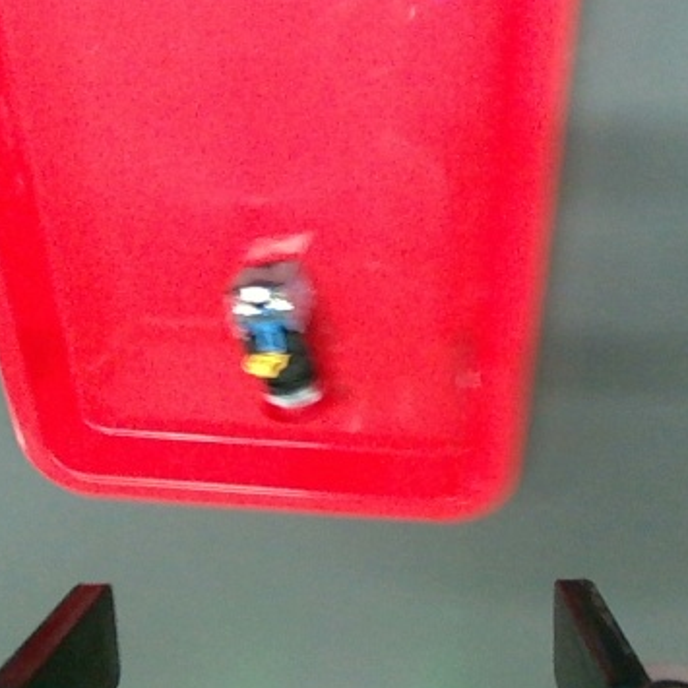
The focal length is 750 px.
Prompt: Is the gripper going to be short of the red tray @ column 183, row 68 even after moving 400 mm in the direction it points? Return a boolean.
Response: False

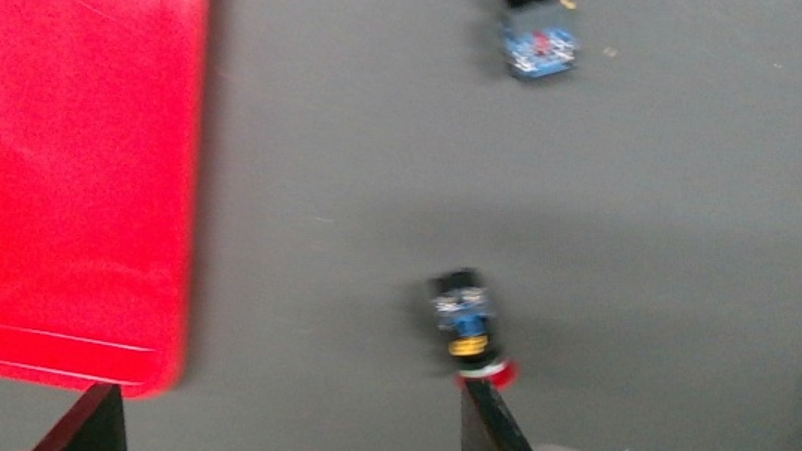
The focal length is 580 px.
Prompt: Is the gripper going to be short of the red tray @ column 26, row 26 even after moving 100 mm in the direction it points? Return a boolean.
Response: True

